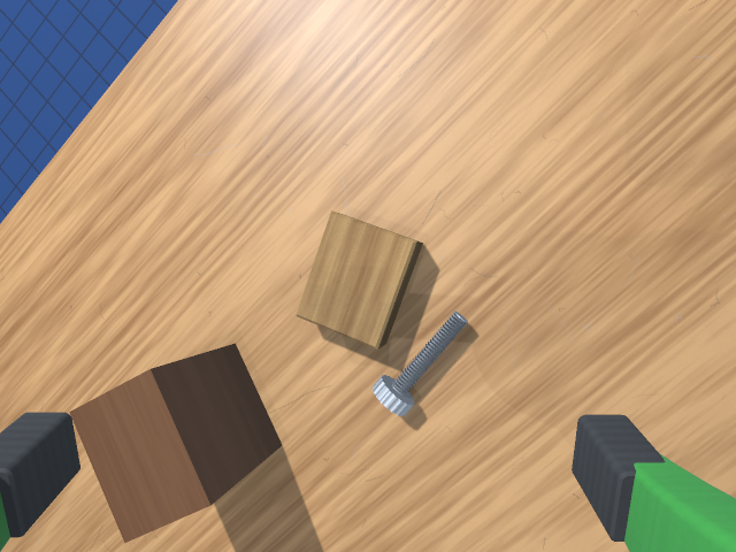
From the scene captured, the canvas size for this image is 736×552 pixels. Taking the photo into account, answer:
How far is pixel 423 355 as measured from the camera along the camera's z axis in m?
0.227

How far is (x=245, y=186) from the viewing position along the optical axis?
0.853ft

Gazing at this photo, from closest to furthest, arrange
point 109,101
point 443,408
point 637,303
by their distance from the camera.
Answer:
point 637,303 → point 443,408 → point 109,101

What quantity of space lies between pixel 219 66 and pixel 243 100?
23 mm

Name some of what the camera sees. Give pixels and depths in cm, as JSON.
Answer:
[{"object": "block", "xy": [358, 280], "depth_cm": 22.5}, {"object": "bolt", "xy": [399, 388], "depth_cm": 23.0}]

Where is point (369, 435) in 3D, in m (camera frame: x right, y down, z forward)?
(0.001, 0.076, 0.247)

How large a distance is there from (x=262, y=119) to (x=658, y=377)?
214 millimetres

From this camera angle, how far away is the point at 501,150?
0.752ft

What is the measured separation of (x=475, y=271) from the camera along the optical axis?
0.233 metres

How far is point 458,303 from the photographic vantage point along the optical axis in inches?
9.27

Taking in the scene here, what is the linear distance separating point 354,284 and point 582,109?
0.122m

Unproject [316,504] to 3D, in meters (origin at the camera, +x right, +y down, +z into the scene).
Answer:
(-0.025, 0.112, 0.254)

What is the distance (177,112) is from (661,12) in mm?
226

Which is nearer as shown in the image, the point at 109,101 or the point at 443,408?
the point at 443,408

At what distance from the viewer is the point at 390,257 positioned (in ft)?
0.727

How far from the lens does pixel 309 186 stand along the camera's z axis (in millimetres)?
252

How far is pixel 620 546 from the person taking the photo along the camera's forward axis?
0.221m

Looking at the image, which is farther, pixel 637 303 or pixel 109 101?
pixel 109 101
